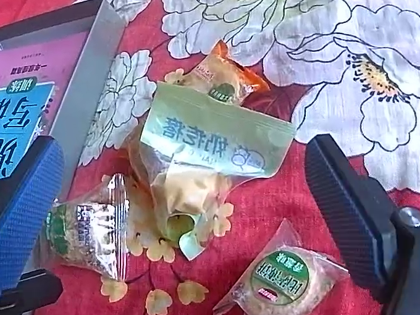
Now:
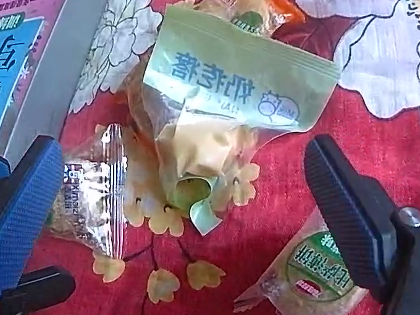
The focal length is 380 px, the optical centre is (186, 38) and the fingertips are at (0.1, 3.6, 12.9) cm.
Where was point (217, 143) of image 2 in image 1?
[197, 187]
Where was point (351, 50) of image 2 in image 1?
[306, 111]
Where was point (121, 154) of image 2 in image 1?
[124, 198]
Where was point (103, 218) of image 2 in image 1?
[109, 248]
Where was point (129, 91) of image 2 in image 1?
[129, 148]
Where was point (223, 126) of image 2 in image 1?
[202, 174]
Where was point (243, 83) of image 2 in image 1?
[219, 141]
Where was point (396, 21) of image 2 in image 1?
[344, 86]
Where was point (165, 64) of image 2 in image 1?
[157, 127]
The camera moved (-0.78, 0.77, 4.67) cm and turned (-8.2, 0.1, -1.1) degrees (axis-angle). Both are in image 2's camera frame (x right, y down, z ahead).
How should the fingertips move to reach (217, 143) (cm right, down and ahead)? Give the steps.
In image 1: (197, 187)
Lens distortion: small
With the camera's turn undone = (197, 187) rotated by (8.2, -0.1, 1.1) degrees = (194, 127)
Parallax in x = 194 - 217 = -23 px
Pixels from centre = 194 - 186 = 8 px
Depth = (focal length * move right - pixels from centre * move ahead) / parallax = (380 * (-0.78) - 8 * 4.67) / (-23) = (-296.4 - 37.36) / (-23) = -333.76 / (-23) = 14.5 cm
Right of the camera = (x - centre x) * depth / focal length = (217 - 186) * 14.5 / 380 = 1.2 cm
Down from the camera = (y - centre y) * depth / focal length = (143 - 38) * 14.5 / 380 = 4.0 cm
From the fingertips = (right, down, depth) - fingertips = (1.2, 4.0, 14.5) - (0.1, 3.6, 12.9) = (1.1, 0.4, 1.6) cm
Would the fingertips close on that exact spot? maybe
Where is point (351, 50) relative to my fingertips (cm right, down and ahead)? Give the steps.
In image 1: (306, 111)
Lens distortion: too large to triangulate
Depth ≈ 15.8 cm
Right of the camera ≈ 7.4 cm
Down from the camera ≈ 0.5 cm
From the fingertips = (right, down, depth) - fingertips = (7.4, 0.5, 15.8) - (0.1, 3.6, 12.9) = (7.3, -3.1, 2.9) cm
Would the fingertips close on that exact spot? no
